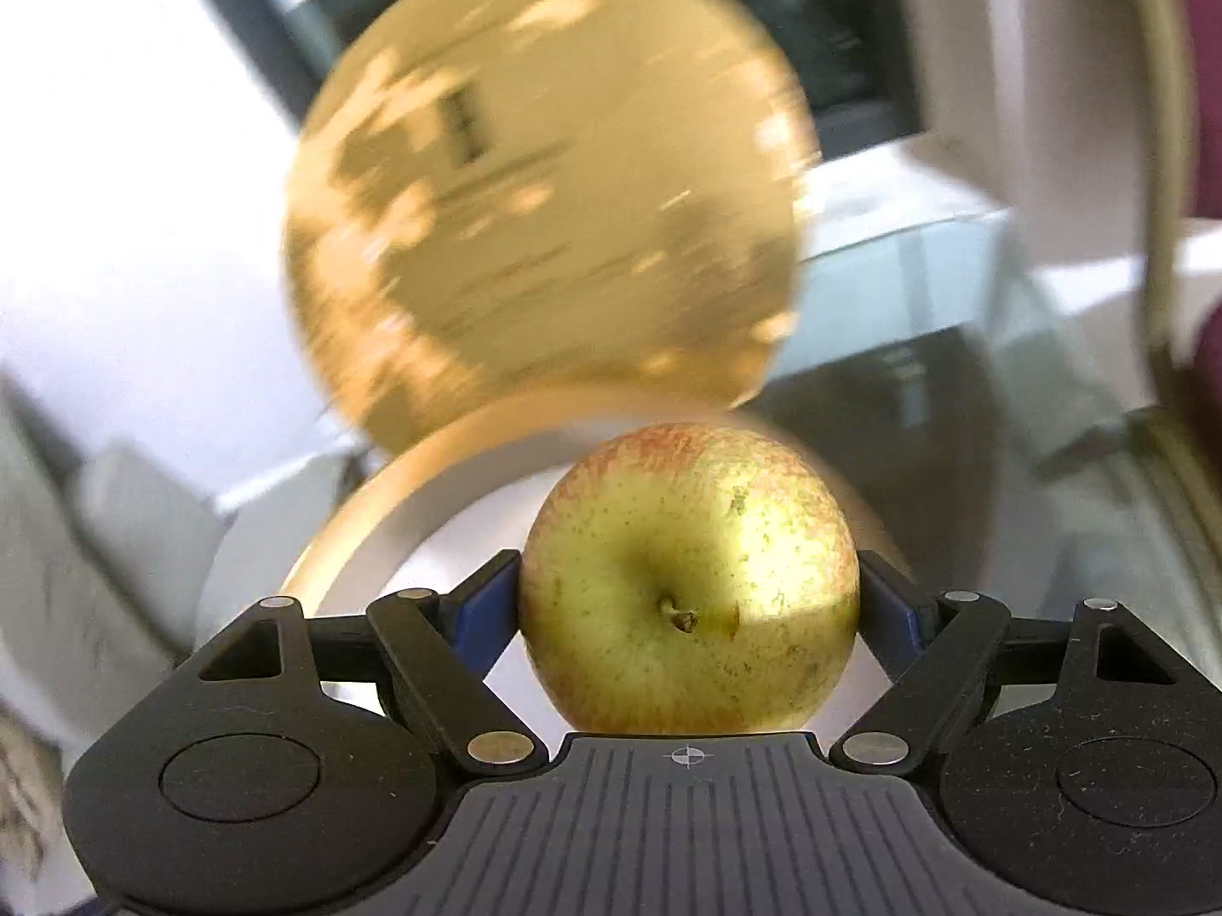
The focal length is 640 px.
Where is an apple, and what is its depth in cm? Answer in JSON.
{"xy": [692, 583], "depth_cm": 10.5}
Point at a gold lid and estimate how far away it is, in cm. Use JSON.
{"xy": [546, 176], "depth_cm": 31.8}
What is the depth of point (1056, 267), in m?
0.446
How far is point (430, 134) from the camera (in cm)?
31.7
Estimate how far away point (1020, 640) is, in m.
0.080
